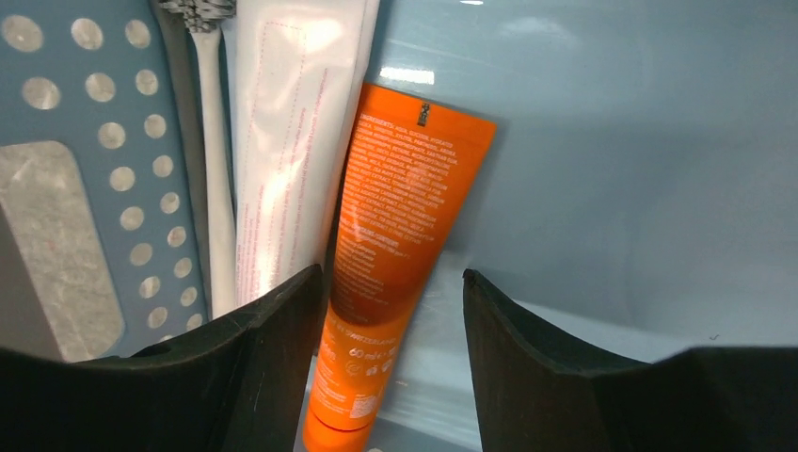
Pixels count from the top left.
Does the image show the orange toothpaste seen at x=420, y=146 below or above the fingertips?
above
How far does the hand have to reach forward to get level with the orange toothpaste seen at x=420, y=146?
1.9 cm
